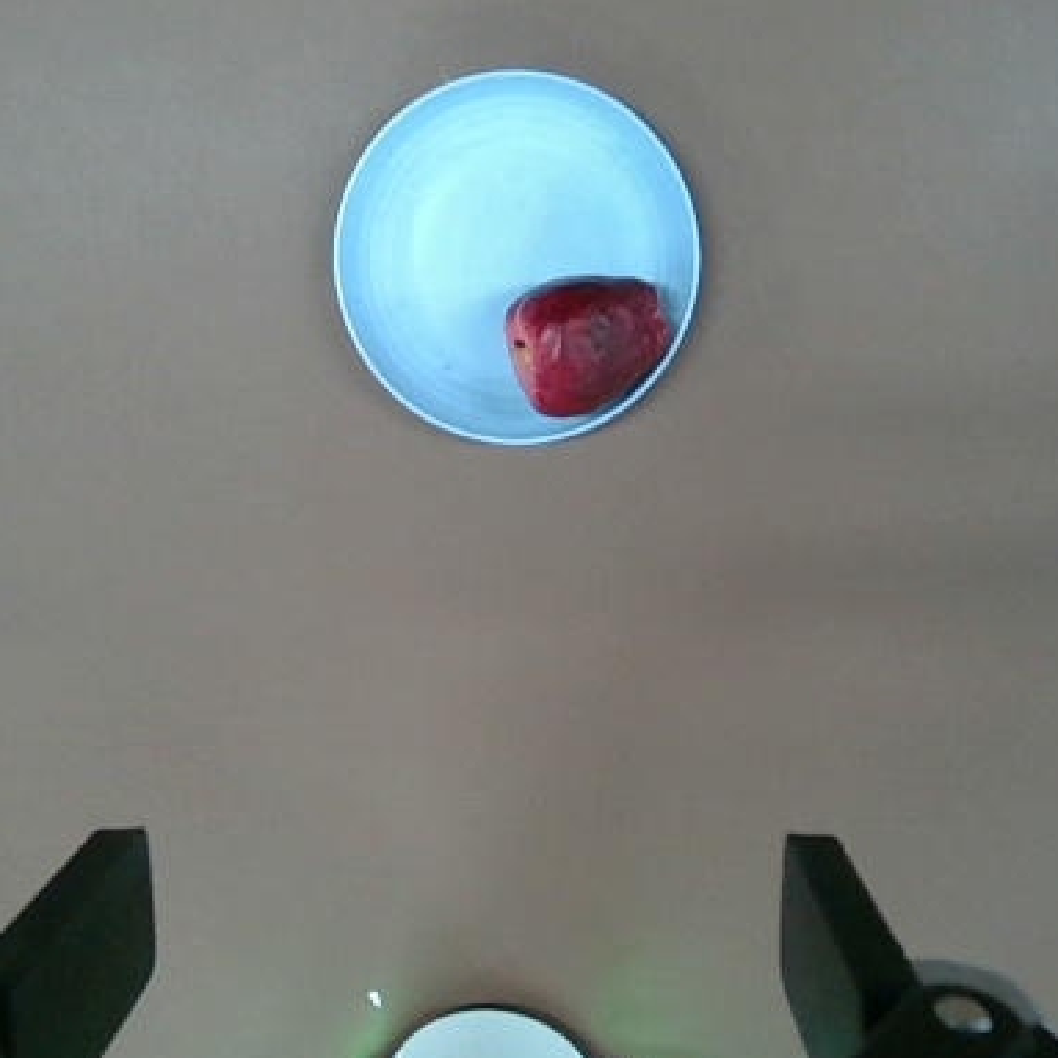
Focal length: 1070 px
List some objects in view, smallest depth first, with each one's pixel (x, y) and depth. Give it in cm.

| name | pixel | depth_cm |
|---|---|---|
| red fruit | [575, 346] | 55.7 |
| light blue plate | [487, 186] | 58.5 |

